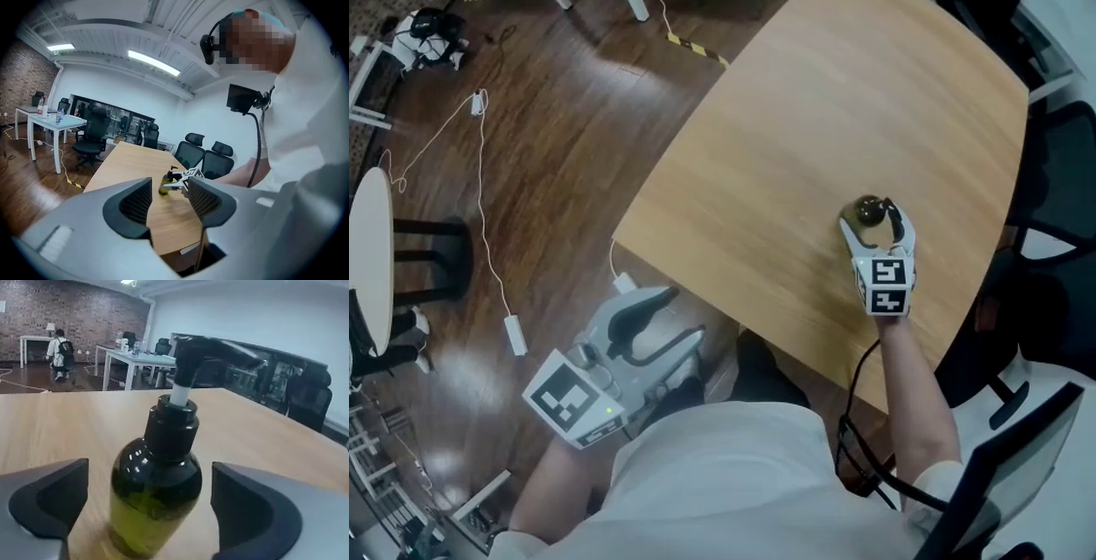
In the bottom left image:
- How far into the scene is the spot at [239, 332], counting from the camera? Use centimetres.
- Approximately 219.1 cm
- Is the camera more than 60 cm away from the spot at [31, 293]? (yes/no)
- Yes
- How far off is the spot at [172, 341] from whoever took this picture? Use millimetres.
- Approximately 3177 mm
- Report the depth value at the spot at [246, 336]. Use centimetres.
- Approximately 213.9 cm
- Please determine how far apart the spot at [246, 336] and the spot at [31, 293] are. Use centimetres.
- Approximately 441.2 cm
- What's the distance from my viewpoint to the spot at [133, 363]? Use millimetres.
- Approximately 1341 mm
